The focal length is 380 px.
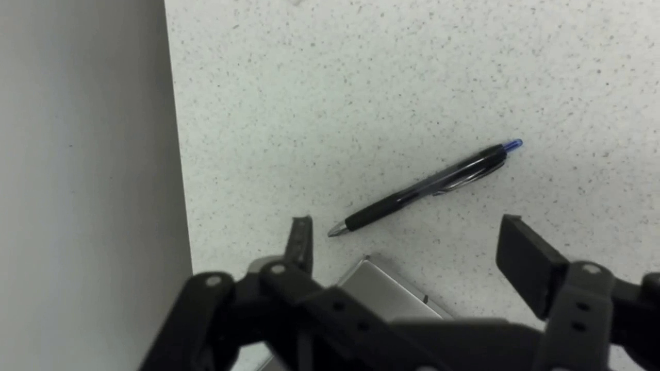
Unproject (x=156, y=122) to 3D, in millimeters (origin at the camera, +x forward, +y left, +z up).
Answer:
(345, 160, 59)

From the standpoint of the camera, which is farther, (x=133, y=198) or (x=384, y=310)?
(x=133, y=198)

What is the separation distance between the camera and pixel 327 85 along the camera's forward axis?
246mm

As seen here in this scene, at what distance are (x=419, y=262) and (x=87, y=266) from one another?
0.270m

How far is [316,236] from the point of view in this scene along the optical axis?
0.287m

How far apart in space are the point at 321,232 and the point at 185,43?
0.165 meters

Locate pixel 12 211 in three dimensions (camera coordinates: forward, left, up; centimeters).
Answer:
(26.0, 21.9, -1.7)

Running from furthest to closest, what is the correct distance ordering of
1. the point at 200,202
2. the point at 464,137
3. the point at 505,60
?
the point at 200,202 → the point at 464,137 → the point at 505,60

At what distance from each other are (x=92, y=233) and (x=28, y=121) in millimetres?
100

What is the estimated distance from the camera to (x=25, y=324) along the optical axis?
27.8 centimetres

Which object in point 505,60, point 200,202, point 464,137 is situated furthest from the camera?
point 200,202

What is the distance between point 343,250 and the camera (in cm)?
28.5

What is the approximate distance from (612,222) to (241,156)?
246 mm

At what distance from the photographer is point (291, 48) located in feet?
0.800

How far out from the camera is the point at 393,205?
0.257 metres

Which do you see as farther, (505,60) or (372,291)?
(372,291)

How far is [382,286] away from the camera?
0.860 ft

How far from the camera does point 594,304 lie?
93 mm

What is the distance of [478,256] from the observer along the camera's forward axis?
25.7 centimetres

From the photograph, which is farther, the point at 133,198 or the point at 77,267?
the point at 133,198

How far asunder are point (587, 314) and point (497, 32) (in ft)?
0.559

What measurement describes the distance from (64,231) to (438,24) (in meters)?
0.307

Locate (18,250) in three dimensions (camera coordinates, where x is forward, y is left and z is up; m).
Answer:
(0.267, 0.221, -0.045)
